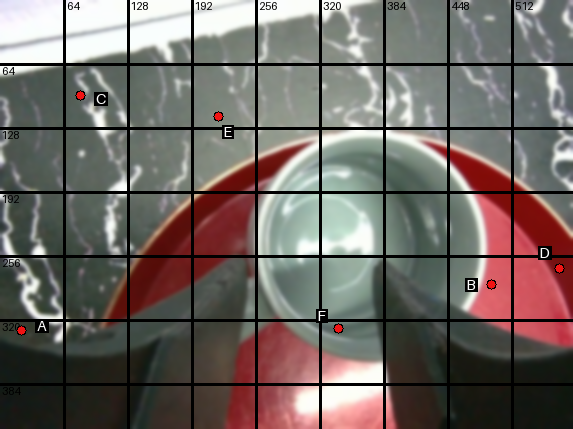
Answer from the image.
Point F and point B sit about 127 millimeters from each other.
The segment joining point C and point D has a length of 307 millimeters.
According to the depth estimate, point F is 164 millimeters from the camera.
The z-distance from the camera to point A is 221 millimeters.
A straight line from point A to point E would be 162 millimeters long.
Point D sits 228 millimeters from the camera.
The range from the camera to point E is 235 millimeters.
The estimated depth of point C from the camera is 232 millimeters.
